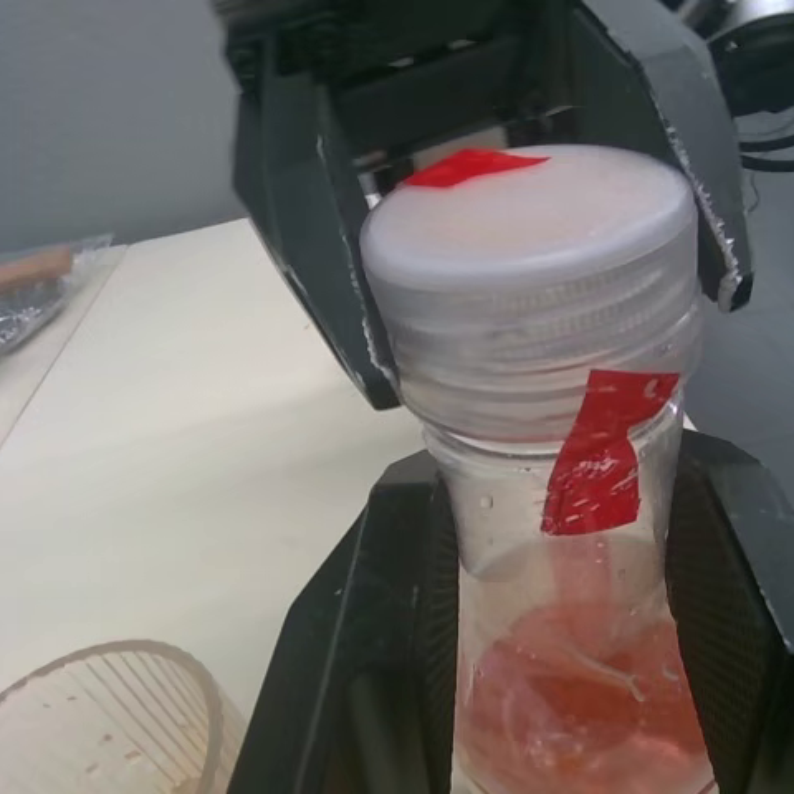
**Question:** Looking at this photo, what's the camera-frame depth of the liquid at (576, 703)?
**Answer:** 0.097 meters.

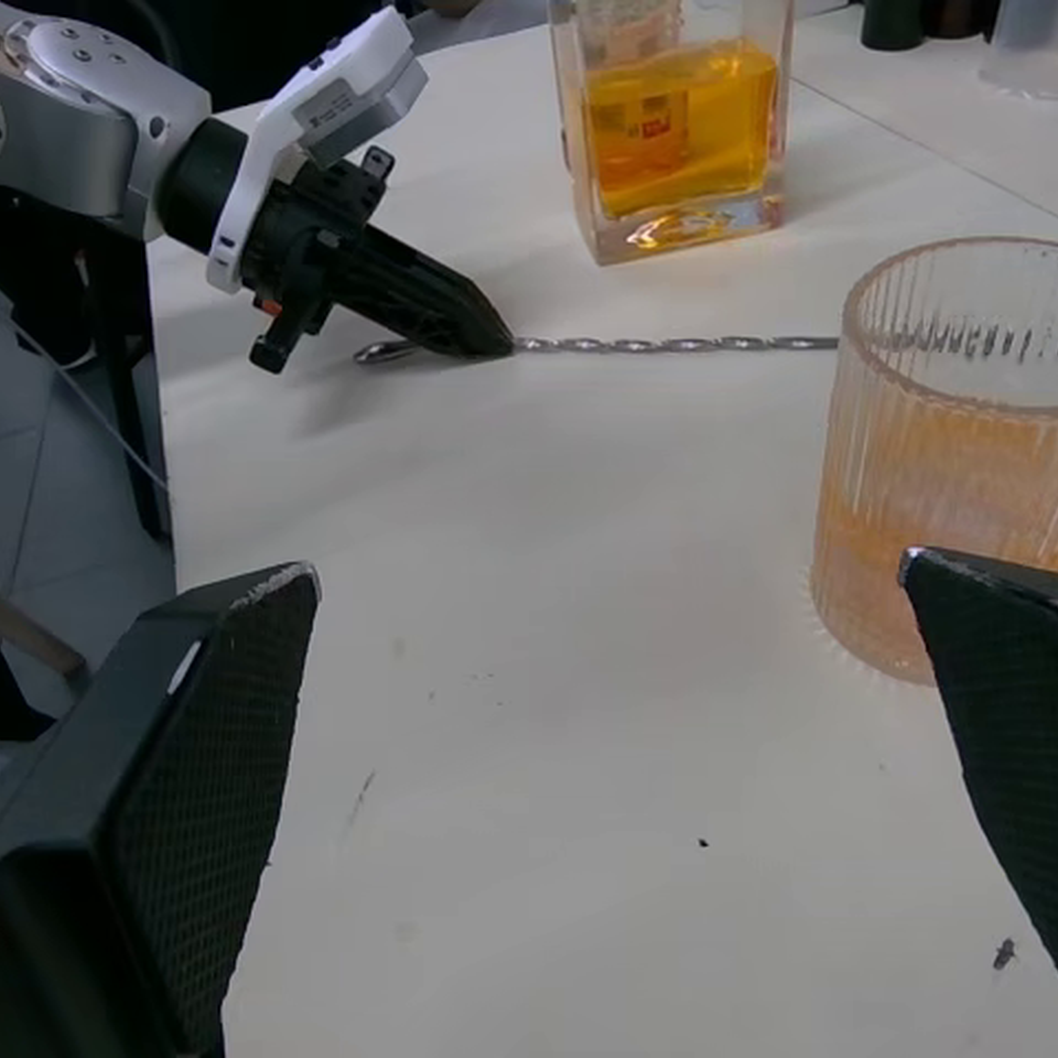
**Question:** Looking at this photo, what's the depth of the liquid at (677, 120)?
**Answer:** 0.361 meters.

